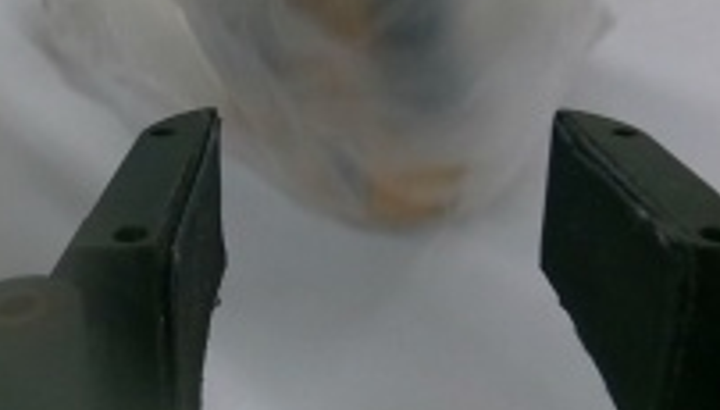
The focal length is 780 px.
Query: What's the z-distance of the spot at (454, 386) from the camera? (in mm) Answer in JSON.
Result: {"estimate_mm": 221}
Query: Compared with the spot at (147, 169), is the spot at (657, 130) closer to the camera? Answer in JSON.
Result: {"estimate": false}
Query: Which is the closer of the two, the spot at (329, 351) or the spot at (604, 208)? Answer in JSON.
Result: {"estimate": "spot at (604, 208)"}
